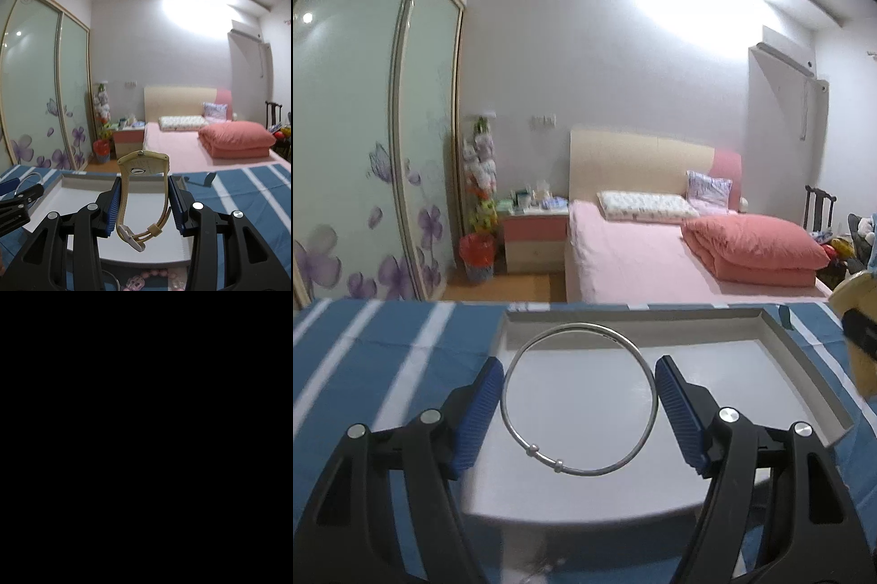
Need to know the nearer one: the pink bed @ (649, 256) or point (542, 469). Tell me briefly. Point (542, 469), by the look of it.
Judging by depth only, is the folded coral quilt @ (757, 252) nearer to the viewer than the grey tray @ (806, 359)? No.
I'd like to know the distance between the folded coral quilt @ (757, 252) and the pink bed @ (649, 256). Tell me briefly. Just about 50.8 cm.
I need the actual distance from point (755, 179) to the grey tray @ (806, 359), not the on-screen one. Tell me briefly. About 252.2 cm, straight-line.
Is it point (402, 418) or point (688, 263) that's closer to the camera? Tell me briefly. point (402, 418)
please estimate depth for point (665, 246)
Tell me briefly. I'd say 139.8 cm.
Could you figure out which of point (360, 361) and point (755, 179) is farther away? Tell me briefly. The more distant is point (755, 179).
